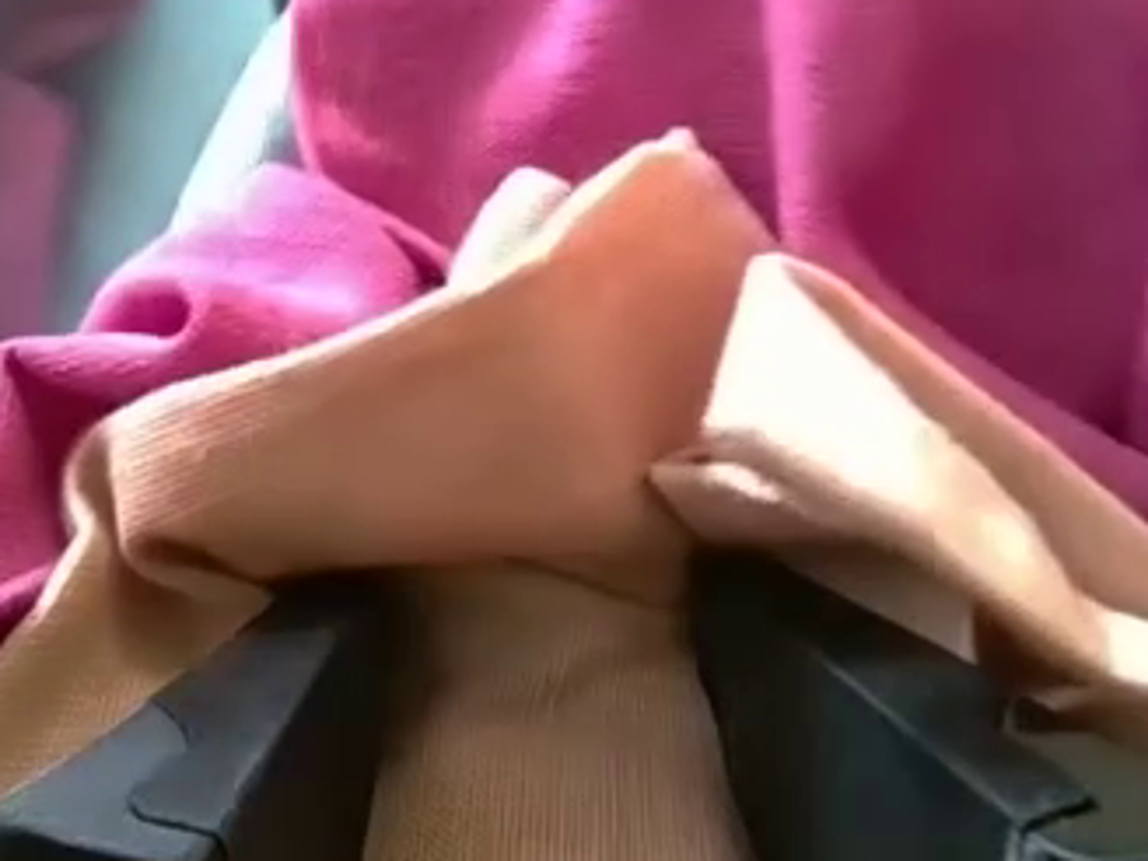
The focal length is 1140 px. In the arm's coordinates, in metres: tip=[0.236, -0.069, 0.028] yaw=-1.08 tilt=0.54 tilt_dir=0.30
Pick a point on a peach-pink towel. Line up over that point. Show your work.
Peach-pink towel: pixel (540, 474)
Spot straight below the gripper: (561, 597)
Gap right in the picture ~ -0.005 m
Gap up in the picture ~ 0.010 m
Picture right, in the arm's axes = (cos(yaw), sin(yaw)) = (cos(-1.08), sin(-1.08)) = (0.471, -0.882)
Picture up, in the arm's axes = (-sin(yaw), cos(yaw)) = (0.882, 0.471)
Move = gap right * picture right + gap up * picture up = -0.005 * (0.471, -0.882) + 0.010 * (0.882, 0.471) = (0.006, 0.009) m
Goal = tip + move = (0.236, -0.069) + (0.006, 0.009) = (0.242, -0.060) m
Length of the move = sqrt(0.006**2 + 0.009**2) = 0.011 m
Lined up before the move (within 0.02 m)? 0.011 < 0.02, so yes
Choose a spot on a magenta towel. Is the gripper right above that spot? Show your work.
Magenta towel: pixel (988, 89)
Spot straight below the gripper: (561, 597)
Gap right in the picture ~ 0.038 m
Gap up in the picture ~ 0.045 m
Picture right, in the arm's axes = (cos(yaw), sin(yaw)) = (cos(-1.08), sin(-1.08)) = (0.471, -0.882)
Picture up, in the arm's axes = (-sin(yaw), cos(yaw)) = (0.882, 0.471)
Move = gap right * picture right + gap up * picture up = 0.038 * (0.471, -0.882) + 0.045 * (0.882, 0.471) = (0.058, -0.012) m
Goal = tip + move = (0.236, -0.069) + (0.058, -0.012) = (0.294, -0.081) m
Length of the move = sqrt(0.058**2 + (-0.012)**2) = 0.059 m
Lined up (within 0.02 m)? 0.059 >= 0.02, so no
